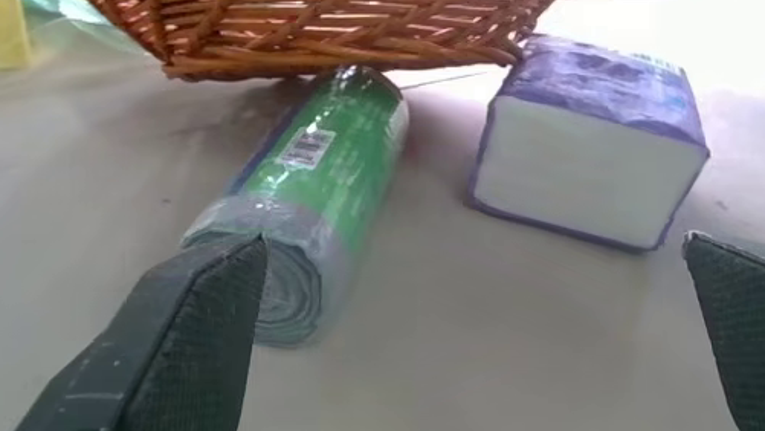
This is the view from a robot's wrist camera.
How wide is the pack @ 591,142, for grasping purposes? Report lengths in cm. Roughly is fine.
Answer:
9 centimeters
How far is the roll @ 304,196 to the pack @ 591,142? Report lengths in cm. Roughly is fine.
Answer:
12 centimeters
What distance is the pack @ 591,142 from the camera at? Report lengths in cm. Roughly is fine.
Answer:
24 centimeters
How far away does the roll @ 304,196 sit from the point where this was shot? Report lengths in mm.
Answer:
183 millimeters
